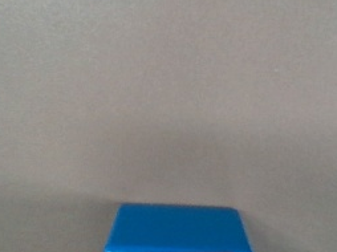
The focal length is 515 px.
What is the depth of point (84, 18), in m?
0.197
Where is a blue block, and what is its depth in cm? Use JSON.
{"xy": [178, 235], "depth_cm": 17.9}
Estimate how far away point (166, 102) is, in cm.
20.4
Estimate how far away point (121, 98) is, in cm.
20.2
